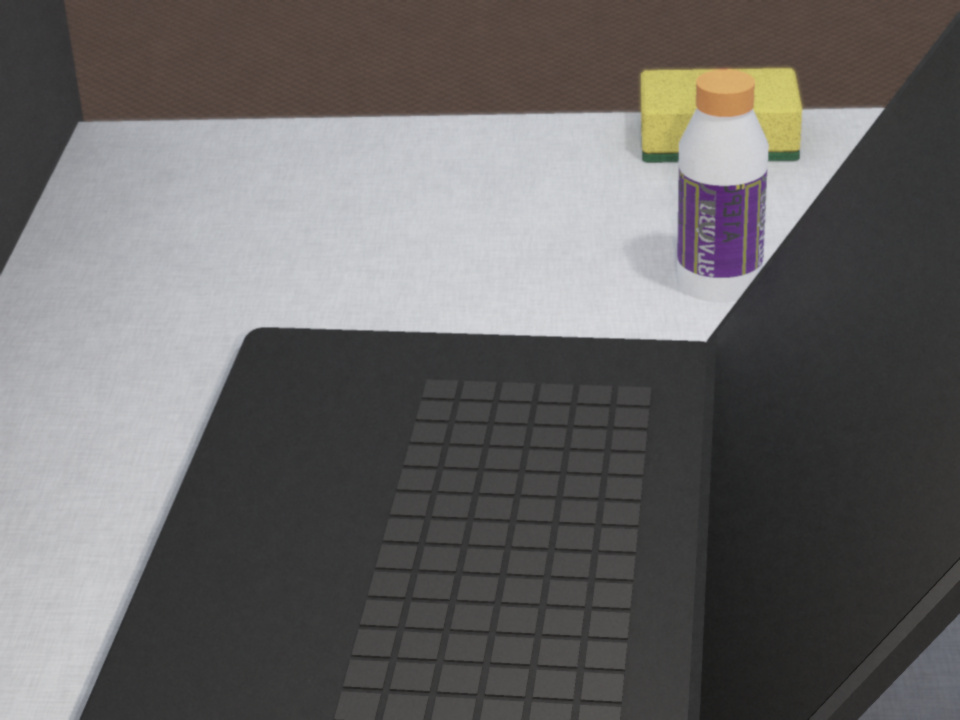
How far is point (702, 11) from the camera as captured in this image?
3754 mm

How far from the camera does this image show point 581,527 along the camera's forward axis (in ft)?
2.804

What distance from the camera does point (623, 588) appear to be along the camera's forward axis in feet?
2.683

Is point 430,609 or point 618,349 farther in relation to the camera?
point 618,349

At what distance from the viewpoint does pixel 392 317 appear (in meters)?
1.038

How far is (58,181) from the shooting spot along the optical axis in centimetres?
119.2

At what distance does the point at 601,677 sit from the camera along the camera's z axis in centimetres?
77.1

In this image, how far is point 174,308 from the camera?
1056mm

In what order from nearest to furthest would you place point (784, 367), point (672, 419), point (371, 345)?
1. point (784, 367)
2. point (672, 419)
3. point (371, 345)

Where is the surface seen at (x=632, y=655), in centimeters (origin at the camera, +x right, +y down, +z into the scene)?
(6.2, 11.9, 78.3)

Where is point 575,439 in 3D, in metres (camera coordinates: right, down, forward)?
(0.045, 0.037, 0.912)

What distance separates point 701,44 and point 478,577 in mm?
2904

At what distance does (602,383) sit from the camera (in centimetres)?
95.4

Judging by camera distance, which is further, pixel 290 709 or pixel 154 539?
pixel 154 539

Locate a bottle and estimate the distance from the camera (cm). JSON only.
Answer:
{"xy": [721, 190], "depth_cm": 100.2}

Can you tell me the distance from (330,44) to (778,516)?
3.025 meters

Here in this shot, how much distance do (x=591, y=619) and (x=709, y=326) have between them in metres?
0.260

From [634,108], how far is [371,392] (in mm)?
2505
